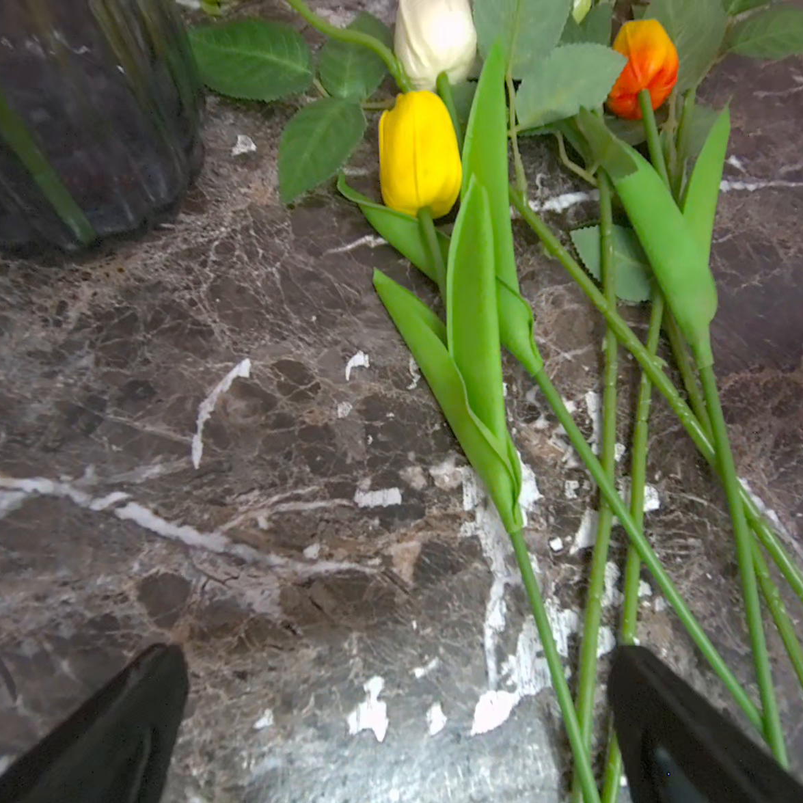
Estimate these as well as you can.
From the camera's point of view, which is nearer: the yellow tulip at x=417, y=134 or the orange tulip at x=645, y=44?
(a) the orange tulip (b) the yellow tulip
b
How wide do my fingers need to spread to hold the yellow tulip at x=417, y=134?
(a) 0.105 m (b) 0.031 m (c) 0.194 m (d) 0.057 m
b
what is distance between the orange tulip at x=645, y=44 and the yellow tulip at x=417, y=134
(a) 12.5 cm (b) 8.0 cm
a
